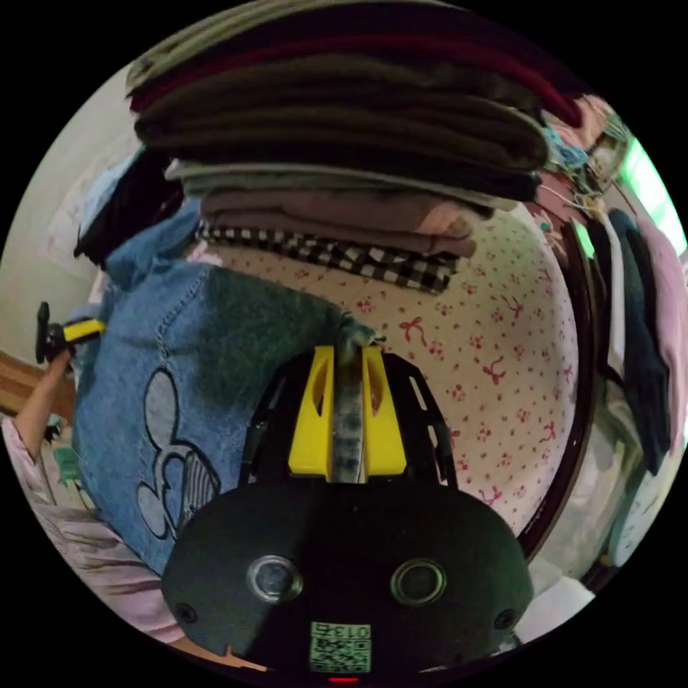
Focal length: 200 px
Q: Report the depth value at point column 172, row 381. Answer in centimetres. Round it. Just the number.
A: 21
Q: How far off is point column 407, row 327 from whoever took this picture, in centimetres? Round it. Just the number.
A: 21
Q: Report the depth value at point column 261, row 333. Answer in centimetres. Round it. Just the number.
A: 19
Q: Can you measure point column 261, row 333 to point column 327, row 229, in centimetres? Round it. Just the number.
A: 12
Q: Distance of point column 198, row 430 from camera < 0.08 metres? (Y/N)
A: N
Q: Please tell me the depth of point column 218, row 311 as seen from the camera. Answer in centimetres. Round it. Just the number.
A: 20
